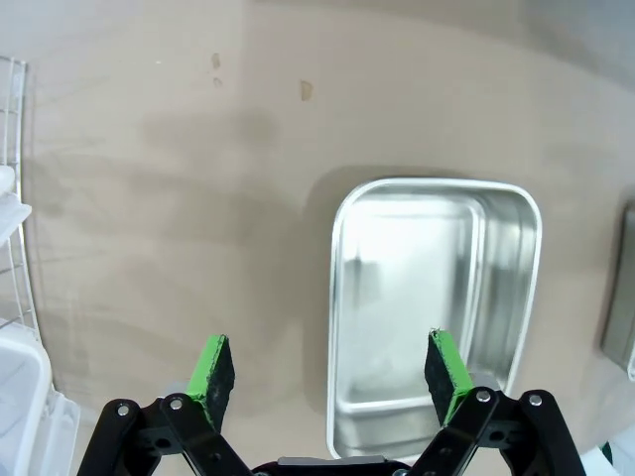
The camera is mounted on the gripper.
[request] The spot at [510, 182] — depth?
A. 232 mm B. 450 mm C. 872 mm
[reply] A
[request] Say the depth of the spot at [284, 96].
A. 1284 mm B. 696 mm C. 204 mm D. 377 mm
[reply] C
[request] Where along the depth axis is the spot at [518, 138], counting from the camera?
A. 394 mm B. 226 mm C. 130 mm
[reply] B
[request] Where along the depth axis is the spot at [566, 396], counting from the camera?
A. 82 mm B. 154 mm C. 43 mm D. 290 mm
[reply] D
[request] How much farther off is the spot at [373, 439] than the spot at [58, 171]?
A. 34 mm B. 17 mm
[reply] A
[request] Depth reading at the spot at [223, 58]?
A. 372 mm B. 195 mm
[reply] B
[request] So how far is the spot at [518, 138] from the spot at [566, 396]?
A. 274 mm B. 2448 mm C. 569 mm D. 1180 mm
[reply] A
